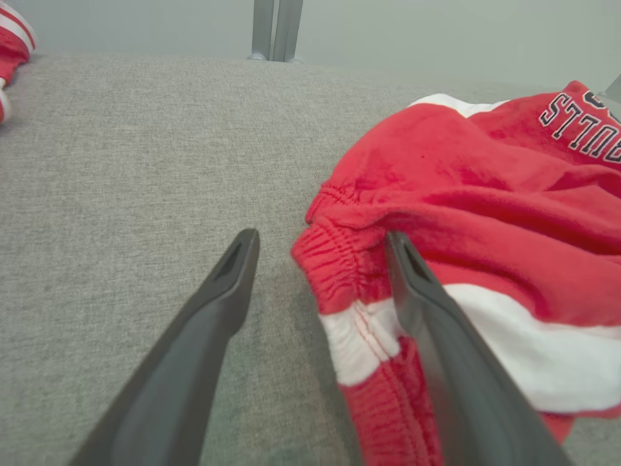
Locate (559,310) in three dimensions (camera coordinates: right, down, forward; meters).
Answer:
(0.089, 0.028, 0.110)

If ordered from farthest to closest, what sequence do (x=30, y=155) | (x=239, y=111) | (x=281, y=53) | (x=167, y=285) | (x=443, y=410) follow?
(x=281, y=53) > (x=239, y=111) > (x=30, y=155) > (x=167, y=285) > (x=443, y=410)

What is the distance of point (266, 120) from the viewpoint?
20.7cm

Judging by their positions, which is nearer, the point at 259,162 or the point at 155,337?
the point at 155,337

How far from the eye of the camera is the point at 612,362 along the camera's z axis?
105 millimetres

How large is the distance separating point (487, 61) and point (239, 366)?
0.822 m

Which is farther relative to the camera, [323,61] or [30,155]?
[323,61]

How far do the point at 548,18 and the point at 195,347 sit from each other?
90.6 cm

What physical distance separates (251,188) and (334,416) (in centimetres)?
11.0

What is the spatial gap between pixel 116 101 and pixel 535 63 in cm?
89.8

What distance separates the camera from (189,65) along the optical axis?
24.8 centimetres

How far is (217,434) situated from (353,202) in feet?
0.331

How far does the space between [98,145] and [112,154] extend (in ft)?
0.037

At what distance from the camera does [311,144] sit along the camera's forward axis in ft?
0.649

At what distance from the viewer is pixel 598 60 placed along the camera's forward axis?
75.5 cm

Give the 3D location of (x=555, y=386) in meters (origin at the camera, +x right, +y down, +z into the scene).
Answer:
(0.079, 0.049, 0.099)

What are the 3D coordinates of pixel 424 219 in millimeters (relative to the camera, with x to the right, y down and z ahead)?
(41, -5, 112)

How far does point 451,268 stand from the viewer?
11.3cm

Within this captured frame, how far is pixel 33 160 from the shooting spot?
0.491 feet

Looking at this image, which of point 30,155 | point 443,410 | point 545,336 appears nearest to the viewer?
point 443,410

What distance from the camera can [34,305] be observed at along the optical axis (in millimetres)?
112

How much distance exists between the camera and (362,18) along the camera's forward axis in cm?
54.0
